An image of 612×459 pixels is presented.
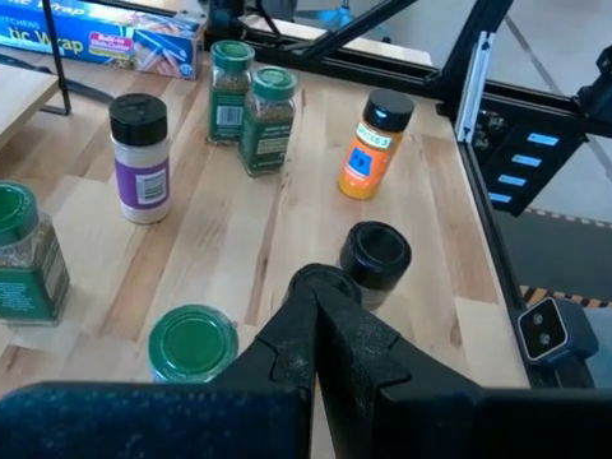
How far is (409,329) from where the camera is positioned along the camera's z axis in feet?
1.21

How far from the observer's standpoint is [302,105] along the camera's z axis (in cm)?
58.4

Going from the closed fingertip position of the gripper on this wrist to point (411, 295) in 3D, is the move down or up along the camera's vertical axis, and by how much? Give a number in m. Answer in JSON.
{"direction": "down", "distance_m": 0.042}

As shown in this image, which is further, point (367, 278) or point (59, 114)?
point (59, 114)

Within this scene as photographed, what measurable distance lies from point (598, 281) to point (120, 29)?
6.907ft

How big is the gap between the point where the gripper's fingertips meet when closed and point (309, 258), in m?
0.29

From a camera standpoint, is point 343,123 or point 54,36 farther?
point 343,123

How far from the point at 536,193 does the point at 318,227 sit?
1.897ft

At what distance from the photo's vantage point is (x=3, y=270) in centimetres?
23.7

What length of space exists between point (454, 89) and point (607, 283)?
5.573 feet

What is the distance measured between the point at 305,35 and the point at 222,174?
1.247 ft

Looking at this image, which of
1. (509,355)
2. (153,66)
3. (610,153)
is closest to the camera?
(509,355)

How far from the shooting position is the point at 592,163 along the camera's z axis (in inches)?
111.66

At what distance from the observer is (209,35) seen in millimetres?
611

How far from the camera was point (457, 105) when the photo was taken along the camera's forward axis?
65.0 centimetres

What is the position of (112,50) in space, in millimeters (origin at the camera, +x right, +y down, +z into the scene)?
(-261, -242, 536)

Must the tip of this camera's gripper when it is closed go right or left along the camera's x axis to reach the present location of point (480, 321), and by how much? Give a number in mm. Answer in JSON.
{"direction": "right", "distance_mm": 158}

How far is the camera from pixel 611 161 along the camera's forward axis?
292.6cm

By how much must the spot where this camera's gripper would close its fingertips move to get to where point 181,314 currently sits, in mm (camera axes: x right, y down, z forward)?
(-65, 24, 99)

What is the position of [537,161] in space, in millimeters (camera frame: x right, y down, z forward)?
(412, -122, 773)

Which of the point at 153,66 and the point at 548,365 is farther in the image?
the point at 153,66

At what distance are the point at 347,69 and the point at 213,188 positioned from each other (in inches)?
13.48

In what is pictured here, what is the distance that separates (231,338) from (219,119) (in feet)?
1.01

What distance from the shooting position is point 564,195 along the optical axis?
2.46 metres

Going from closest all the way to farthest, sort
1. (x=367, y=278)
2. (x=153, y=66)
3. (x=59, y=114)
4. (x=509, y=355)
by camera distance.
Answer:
(x=367, y=278), (x=509, y=355), (x=59, y=114), (x=153, y=66)

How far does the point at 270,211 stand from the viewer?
16.83 inches

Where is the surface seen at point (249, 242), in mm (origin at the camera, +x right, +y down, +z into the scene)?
(-55, 13, 393)
